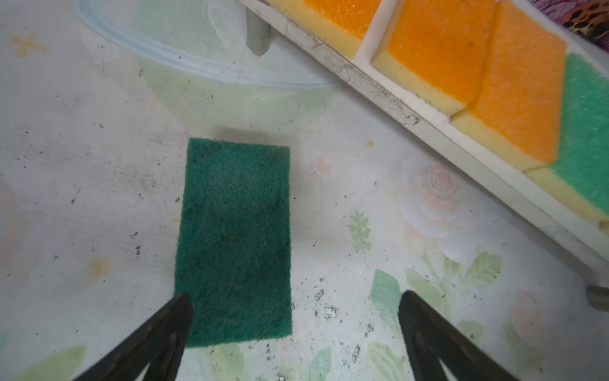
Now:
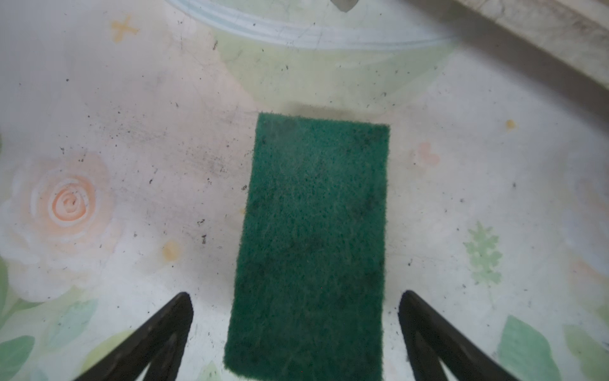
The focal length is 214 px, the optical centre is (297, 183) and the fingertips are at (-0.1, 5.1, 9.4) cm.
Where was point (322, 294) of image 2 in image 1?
[247, 271]
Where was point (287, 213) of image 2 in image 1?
[217, 215]
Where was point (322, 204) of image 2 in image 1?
[244, 206]
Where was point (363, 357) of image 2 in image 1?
[278, 310]
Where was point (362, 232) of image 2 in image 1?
[273, 223]
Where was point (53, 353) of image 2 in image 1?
out of view
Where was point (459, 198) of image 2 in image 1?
[343, 194]
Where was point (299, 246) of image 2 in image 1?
[227, 238]
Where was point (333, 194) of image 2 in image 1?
[252, 198]
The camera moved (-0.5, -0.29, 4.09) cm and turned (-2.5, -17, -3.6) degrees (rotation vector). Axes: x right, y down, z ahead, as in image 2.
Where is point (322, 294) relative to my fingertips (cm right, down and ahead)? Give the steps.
Same point in image 1: (247, 271)
Lens distortion: small
With the camera's turn undone = (247, 271) rotated by (2.5, 17, 3.6) degrees = (307, 257)
Parallax in y = 257 - 294 = -37 px
Pixels from centre = 257 - 183 = 74 px
Depth = (focal length * move down - pixels from centre * move ahead) / parallax = (214 * (-0.29) - 74 * 4.09) / (-37) = (-62.06 - 302.66) / (-37) = -364.72 / (-37) = 9.9 cm
Right of the camera ~ 1.2 cm
Down from the camera ~ 4.8 cm
Offset = (right, down, depth) - fingertips = (1.2, 4.8, 9.9) - (-0.1, 5.1, 9.4) = (1.3, -0.3, 0.5) cm
Between the fingers? maybe
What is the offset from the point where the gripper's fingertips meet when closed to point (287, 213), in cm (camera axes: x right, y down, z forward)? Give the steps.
Same point in image 1: (217, 215)
Lens distortion: small, but non-square pixels can throw off triangulation
Depth ~ 10.2 cm
Right of the camera = (x - centre x) * depth / focal length = (287 - 297) * 10.2 / 214 = -0.5 cm
Down from the camera = (y - centre y) * depth / focal length = (213 - 183) * 10.2 / 214 = 1.4 cm
Offset = (right, down, depth) - fingertips = (-0.5, 1.4, 10.2) - (-0.1, 5.1, 9.4) = (-0.4, -3.7, 0.8) cm
Between the fingers? no
